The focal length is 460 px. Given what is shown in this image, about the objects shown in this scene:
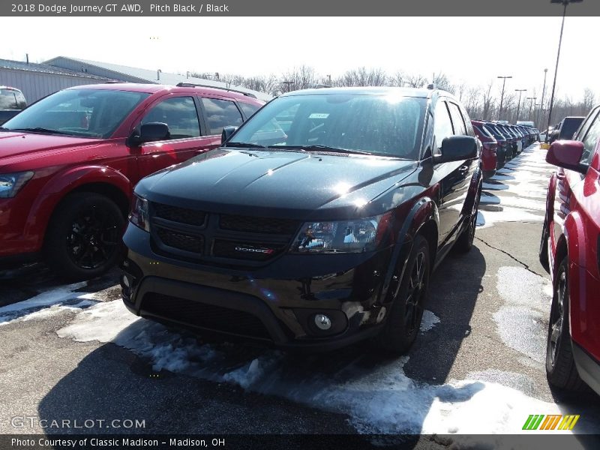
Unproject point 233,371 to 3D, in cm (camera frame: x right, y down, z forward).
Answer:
(-40, 88, 276)

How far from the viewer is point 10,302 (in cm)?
369

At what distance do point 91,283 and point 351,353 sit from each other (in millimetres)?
2493

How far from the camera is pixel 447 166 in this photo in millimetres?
3783

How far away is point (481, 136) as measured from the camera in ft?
37.6

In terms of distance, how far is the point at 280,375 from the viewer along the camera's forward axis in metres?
2.75

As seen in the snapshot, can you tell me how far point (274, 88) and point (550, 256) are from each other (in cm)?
7025

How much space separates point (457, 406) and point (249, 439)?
1.14 meters

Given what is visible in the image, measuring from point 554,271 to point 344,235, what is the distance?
1774mm

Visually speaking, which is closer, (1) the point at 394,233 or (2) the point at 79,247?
(1) the point at 394,233

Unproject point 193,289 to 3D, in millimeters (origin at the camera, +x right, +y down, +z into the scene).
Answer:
(-564, 339, 2428)

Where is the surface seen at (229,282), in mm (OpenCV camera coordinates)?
(-360, 294, 2357)

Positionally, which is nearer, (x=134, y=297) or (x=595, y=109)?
(x=134, y=297)

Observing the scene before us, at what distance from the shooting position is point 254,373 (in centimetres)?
274

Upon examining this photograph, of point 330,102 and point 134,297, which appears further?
point 330,102

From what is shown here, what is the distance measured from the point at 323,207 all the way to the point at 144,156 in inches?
112

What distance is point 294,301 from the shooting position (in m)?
2.31

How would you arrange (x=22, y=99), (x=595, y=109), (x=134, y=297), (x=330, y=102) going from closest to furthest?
(x=134, y=297)
(x=330, y=102)
(x=595, y=109)
(x=22, y=99)

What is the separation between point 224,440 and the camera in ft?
7.28

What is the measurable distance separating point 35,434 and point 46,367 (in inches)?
25.7

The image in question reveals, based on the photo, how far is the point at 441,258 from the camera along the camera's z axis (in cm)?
387

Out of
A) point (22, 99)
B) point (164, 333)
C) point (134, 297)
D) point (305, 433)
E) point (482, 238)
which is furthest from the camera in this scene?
point (22, 99)

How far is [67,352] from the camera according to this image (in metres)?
2.97
